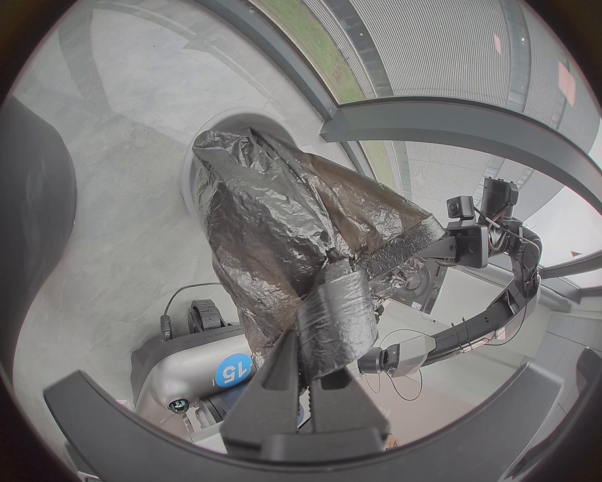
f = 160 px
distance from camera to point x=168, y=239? roughly 0.343 m
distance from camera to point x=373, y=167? roughly 0.968 m
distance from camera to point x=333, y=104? roughly 0.559 m
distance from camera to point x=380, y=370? roughly 0.366 m
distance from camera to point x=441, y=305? roughly 1.434 m
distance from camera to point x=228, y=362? roughly 0.290 m
